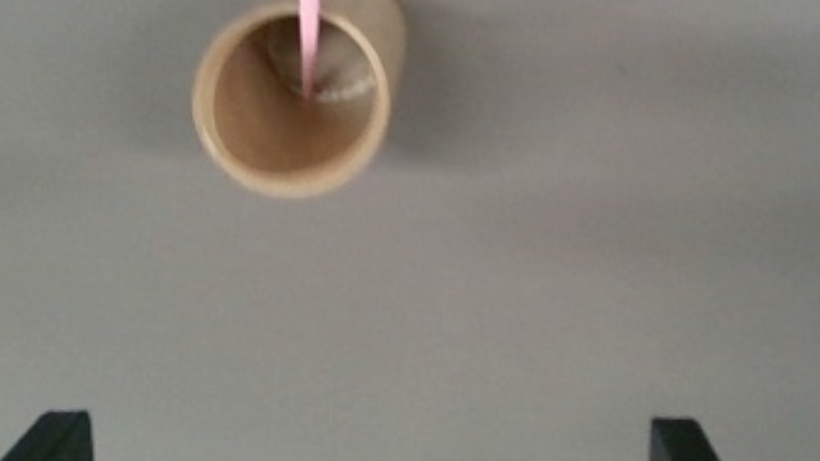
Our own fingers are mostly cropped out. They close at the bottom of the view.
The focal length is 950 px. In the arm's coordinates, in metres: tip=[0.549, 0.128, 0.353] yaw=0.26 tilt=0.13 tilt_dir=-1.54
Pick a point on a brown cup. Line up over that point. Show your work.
Brown cup: at (294, 147)
Where the gripper would land: (435, 45)
Offset right in the image ≈ -0.066 m
Offset up in the image ≈ -0.034 m
Image right, in the arm's axes = (cos(yaw), sin(yaw)) = (cos(0.26), sin(0.26)) = (0.966, 0.257)
Image up, in the arm's axes = (-sin(yaw), cos(yaw)) = (-0.257, 0.966)
Move = offset right * image right + offset up * image up = -0.066 * (0.966, 0.257) + (-0.034) * (-0.257, 0.966) = (-0.055, -0.050) m
Goal = tip + move = (0.549, 0.128) + (-0.055, -0.050) = (0.494, 0.078) m
Distance to move = sqrt((-0.055)^2 + (-0.050)^2) = 0.074 m
Already lined up (within 0.02 m)? 0.074 >= 0.02, so no
